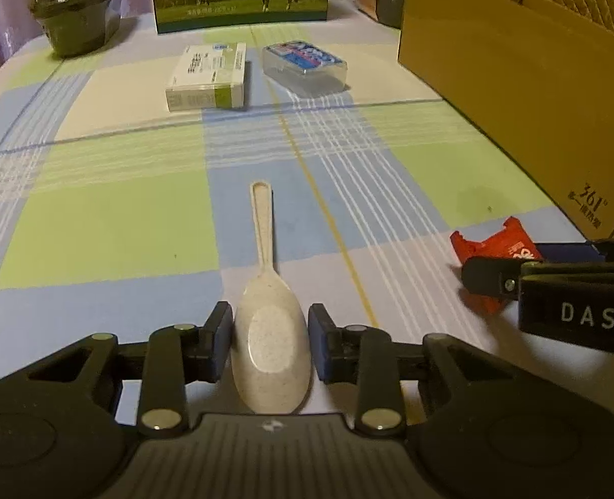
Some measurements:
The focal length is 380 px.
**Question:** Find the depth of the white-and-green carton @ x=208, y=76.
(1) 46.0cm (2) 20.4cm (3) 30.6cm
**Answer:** 3

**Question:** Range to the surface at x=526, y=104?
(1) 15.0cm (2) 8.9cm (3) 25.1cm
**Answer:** 3

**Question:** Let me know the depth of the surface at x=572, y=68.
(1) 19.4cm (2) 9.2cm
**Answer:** 1

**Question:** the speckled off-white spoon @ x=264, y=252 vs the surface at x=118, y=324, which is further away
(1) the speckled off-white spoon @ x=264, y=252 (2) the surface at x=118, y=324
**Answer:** 1

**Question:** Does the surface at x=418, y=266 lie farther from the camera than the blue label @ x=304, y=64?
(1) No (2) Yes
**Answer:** 1

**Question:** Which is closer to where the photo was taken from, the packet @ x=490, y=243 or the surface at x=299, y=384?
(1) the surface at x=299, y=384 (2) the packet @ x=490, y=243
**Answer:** 1

